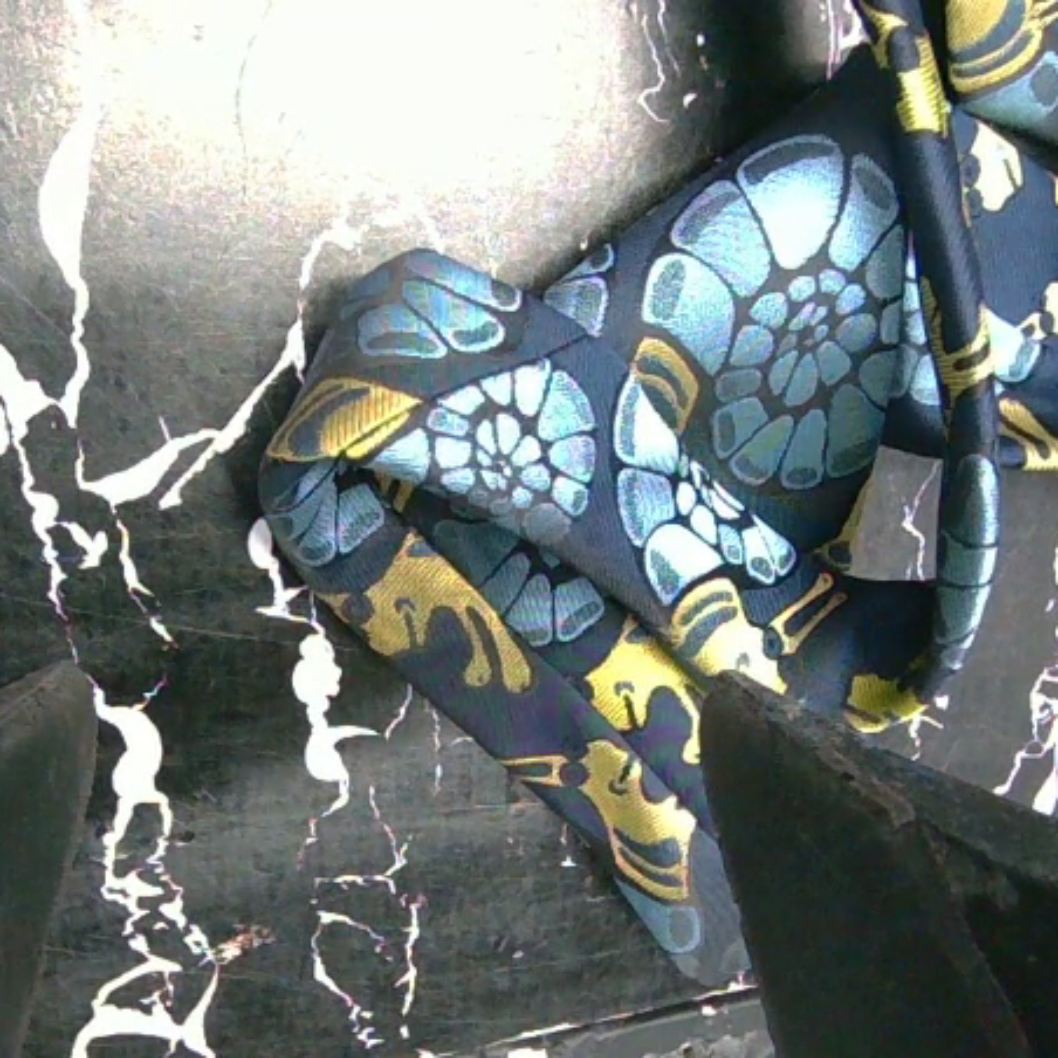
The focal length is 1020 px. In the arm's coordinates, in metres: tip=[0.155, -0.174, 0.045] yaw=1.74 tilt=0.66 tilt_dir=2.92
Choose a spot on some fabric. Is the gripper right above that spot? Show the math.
Fabric: pixel (569, 457)
Going straight down, the gripper lands at: (358, 644)
Error right in the picture ~ 0.026 m
Error up in the picture ~ 0.034 m
Picture right, in the arm's axes = (cos(yaw), sin(yaw)) = (cos(1.74), sin(1.74)) = (-0.168, 0.986)
Picture up, in the arm's axes = (-sin(yaw), cos(yaw)) = (-0.986, -0.168)
Move = error right * picture right + error up * picture up = 0.026 * (-0.168, 0.986) + 0.034 * (-0.986, -0.168) = (-0.038, 0.020) m
Goal = tip + move = (0.155, -0.174) + (-0.038, 0.020) = (0.117, -0.154) m
Distance to move = sqrt((-0.038)**2 + 0.020**2) = 0.043 m
Lined up (within 0.02 m)? 0.043 >= 0.02, so no
